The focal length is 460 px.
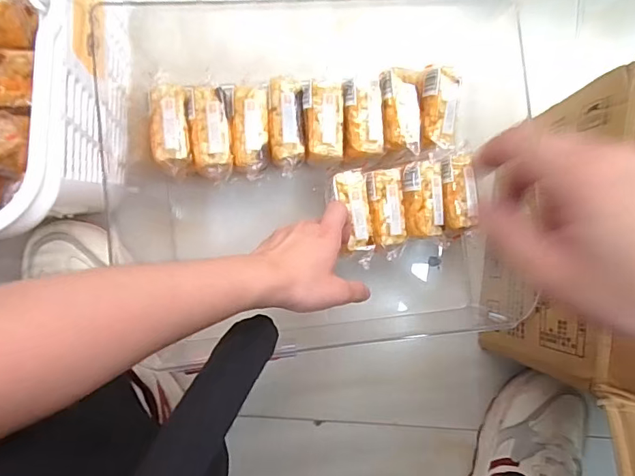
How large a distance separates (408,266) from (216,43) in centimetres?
30.4

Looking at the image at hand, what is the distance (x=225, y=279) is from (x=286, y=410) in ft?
0.817

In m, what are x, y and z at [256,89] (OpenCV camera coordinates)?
(-0.058, -0.142, 0.452)

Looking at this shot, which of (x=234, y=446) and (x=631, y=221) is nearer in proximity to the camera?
(x=631, y=221)

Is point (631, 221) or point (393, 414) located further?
point (393, 414)

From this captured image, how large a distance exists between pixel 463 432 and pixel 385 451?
0.088m

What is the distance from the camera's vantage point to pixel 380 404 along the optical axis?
0.503 metres

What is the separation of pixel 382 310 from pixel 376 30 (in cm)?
30.3

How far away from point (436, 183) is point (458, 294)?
0.427 ft

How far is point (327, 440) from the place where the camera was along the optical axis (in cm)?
49.8

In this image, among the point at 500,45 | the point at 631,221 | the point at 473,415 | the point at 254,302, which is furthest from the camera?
the point at 473,415

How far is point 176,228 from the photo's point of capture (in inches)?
19.36

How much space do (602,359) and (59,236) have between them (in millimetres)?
456

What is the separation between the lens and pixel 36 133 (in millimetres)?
262

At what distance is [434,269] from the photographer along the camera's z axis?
509 mm

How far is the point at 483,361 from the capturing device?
503mm

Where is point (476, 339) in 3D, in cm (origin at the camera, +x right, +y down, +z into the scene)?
(17.7, 11.3, 50.5)

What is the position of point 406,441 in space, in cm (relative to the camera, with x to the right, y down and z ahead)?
(9.8, 22.1, 49.9)

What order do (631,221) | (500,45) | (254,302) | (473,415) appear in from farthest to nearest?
(473,415)
(500,45)
(254,302)
(631,221)

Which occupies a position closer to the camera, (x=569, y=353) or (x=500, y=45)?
(x=569, y=353)

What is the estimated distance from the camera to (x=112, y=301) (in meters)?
0.226

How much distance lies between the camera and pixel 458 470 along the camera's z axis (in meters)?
0.493

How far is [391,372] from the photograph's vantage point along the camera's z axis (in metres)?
0.503
